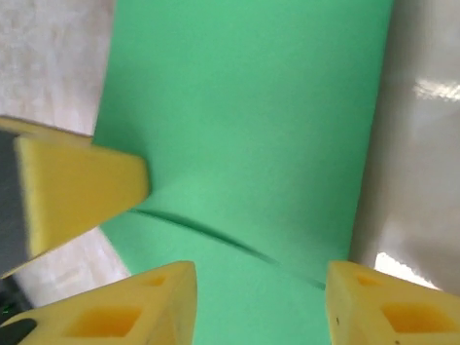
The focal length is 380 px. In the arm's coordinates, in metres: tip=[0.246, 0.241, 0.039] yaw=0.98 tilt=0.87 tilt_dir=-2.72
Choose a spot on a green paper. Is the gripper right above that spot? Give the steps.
Green paper: at (252, 14)
Where the gripper would land: (325, 253)
Gap right in the picture ≈ -0.020 m
Gap up in the picture ≈ 0.071 m
Picture right, in the arm's axes = (cos(yaw), sin(yaw)) = (cos(0.98), sin(0.98)) = (0.557, 0.830)
Picture up, in the arm's axes = (-sin(yaw), cos(yaw)) = (-0.830, 0.557)
Move = gap right × picture right + gap up × picture up = -0.020 × (0.557, 0.830) + 0.071 × (-0.830, 0.557) = (-0.070, 0.023) m
Target = tip + move = (0.246, 0.241) + (-0.070, 0.023) = (0.176, 0.264) m
Length of the move = √((-0.070)² + 0.023²) = 0.074 m
Lined up (within 0.02 m)? 0.074 ≥ 0.02, so no
